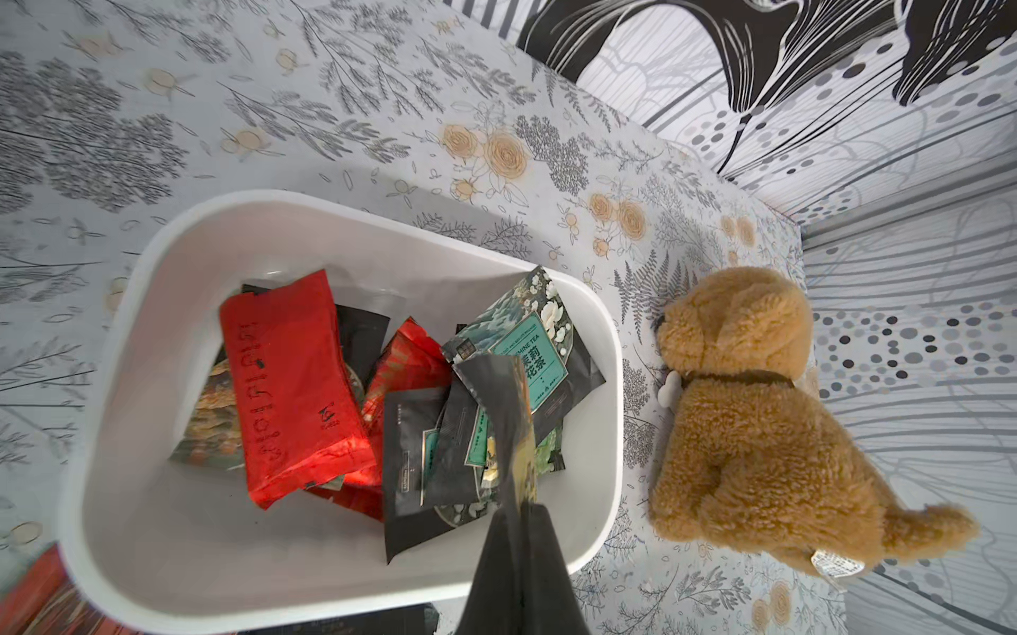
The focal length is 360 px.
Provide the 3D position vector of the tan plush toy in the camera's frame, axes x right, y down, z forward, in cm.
(18.1, 10.8, 25.6)

